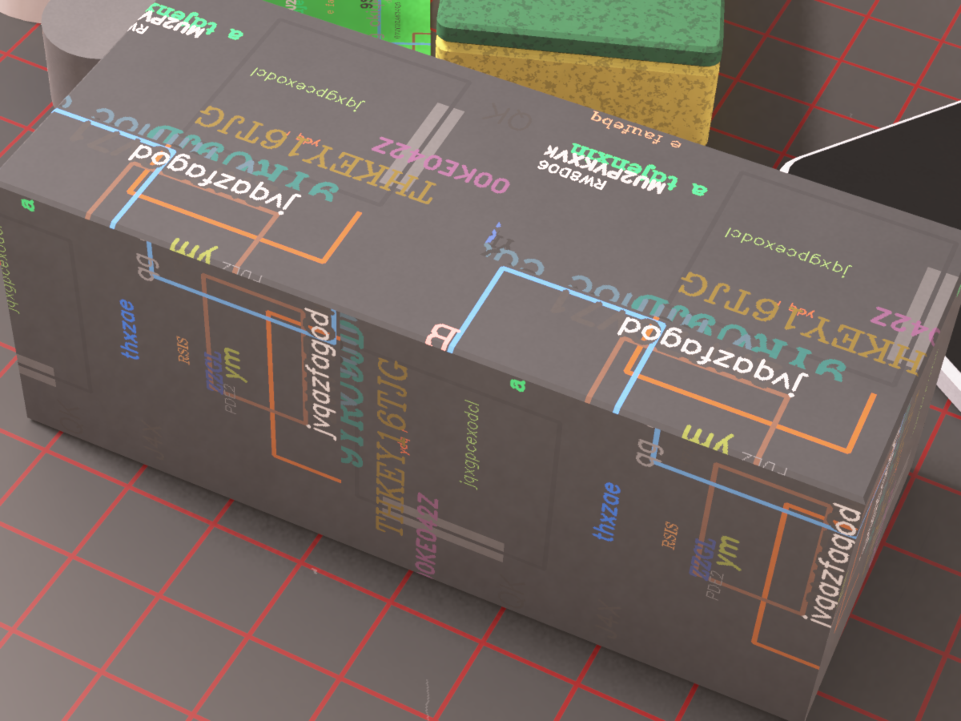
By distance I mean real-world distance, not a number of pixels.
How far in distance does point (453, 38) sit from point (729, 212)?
11.9 cm

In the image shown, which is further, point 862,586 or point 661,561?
point 862,586

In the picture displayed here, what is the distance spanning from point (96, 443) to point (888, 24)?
240 mm

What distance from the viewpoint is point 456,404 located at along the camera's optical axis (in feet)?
1.256

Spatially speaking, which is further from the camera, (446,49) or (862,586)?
(446,49)

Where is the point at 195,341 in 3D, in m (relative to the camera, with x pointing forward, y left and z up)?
(0.404, 0.054, 0.004)

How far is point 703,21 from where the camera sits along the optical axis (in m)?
0.497

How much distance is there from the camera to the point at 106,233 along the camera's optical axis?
0.393 meters

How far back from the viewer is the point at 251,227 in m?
0.392

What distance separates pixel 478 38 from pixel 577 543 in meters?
0.148

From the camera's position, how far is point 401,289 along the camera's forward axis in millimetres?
383

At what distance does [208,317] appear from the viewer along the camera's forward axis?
0.397 meters

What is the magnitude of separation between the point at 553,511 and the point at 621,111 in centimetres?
14.5

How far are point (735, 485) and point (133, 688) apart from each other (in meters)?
0.123

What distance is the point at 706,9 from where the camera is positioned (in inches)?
19.69

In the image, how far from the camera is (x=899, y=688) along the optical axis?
41.2cm

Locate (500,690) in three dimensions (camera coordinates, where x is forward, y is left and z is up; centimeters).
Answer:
(40.7, -0.4, -6.3)

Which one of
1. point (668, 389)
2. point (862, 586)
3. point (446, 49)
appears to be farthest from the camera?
point (446, 49)

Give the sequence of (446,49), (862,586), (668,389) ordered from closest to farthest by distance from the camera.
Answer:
(668,389), (862,586), (446,49)

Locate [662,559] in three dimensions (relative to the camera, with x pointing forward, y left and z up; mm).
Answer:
(388, -33, -36)

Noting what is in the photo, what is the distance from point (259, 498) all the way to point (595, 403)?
0.305ft

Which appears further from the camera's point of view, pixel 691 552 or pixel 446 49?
pixel 446 49

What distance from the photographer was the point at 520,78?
502 millimetres
